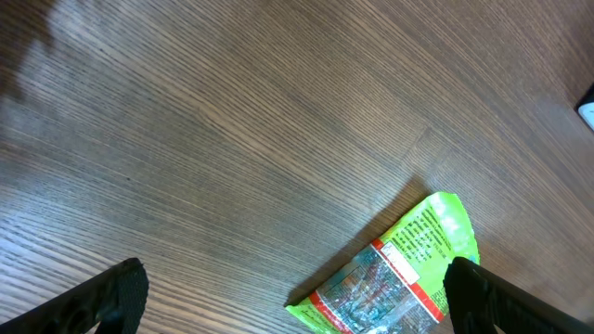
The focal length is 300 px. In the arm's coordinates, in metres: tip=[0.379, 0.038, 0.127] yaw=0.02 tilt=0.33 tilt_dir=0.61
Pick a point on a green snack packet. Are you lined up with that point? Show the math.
Green snack packet: at (382, 296)
Going straight down, the gripper lands at: (246, 162)
Offset right in the picture ≈ 0.116 m
Offset up in the picture ≈ -0.127 m
Picture right, in the arm's axes = (cos(yaw), sin(yaw)) = (cos(0.02), sin(0.02)) = (1.000, 0.020)
Picture up, in the arm's axes = (-sin(yaw), cos(yaw)) = (-0.020, 1.000)
Move = offset right * picture right + offset up * picture up = 0.116 * (1.000, 0.020) + (-0.127) * (-0.020, 1.000) = (0.119, -0.125) m
New position = tip + move = (0.379, 0.038) + (0.119, -0.125) = (0.498, -0.087) m
Distance to move = sqrt(0.119^2 + (-0.125)^2) = 0.173 m
Lined up (within 0.02 m)? 0.173 >= 0.02, so no
